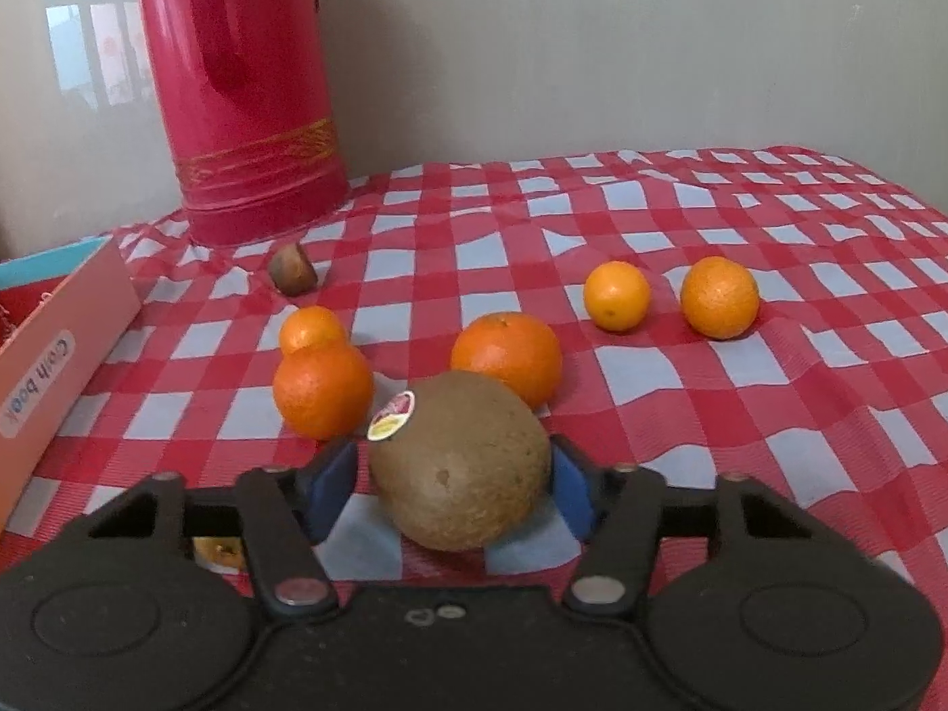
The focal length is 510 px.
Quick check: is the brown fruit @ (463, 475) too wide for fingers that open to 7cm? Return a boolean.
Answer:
False
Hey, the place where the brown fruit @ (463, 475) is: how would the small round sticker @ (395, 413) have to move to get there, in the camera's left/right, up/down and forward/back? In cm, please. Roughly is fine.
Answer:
right: 2, down: 1, back: 2
